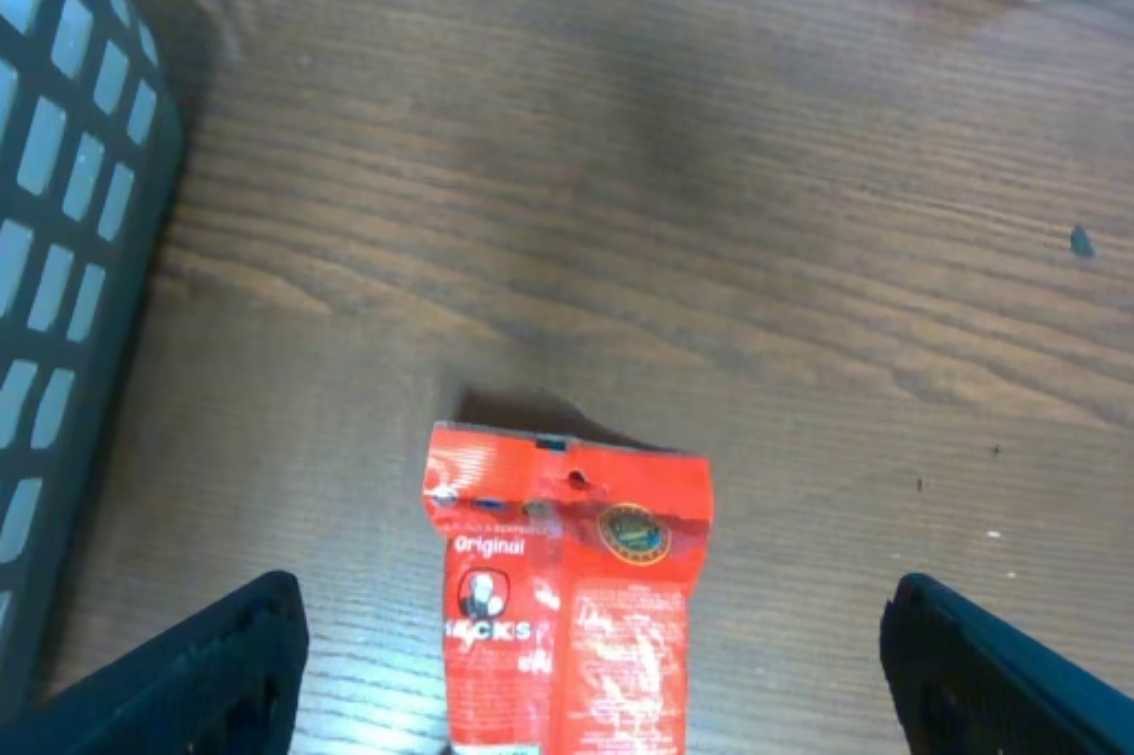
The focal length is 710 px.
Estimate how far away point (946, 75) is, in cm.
33.3
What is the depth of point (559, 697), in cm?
24.0
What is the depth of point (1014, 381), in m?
0.311
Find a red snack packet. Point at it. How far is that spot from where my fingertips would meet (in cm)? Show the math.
Where the fingertips would meet: at (582, 613), depth ≈ 9.5 cm
Red snack packet: at (572, 517), depth ≈ 25.6 cm
Forward = object depth - fingertip depth = 25.6 - 9.5 = 16.1 cm
Right of the fingertips ≈ -0.5 cm
Down from the fingertips ≈ 2.2 cm
Straight-line distance = √(forward² + right² + down²) = √(16.1² + (-0.5)² + 2.2²) = 16.3 cm
